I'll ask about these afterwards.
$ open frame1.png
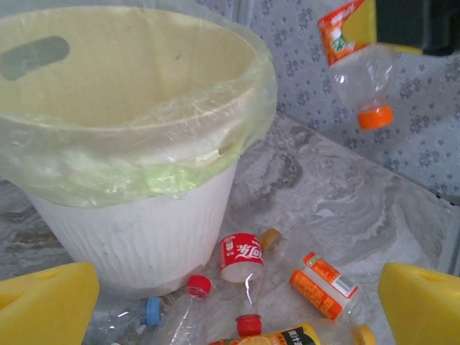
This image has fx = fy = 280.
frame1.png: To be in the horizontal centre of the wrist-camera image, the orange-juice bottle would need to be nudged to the left.
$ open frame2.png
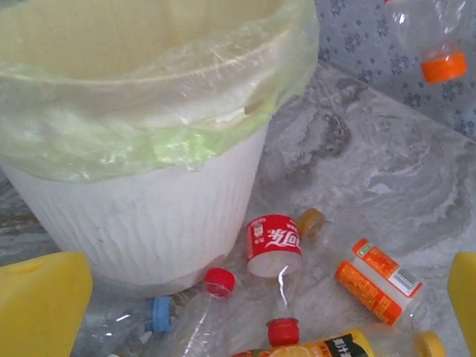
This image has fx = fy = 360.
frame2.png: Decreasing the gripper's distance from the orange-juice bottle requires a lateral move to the right.
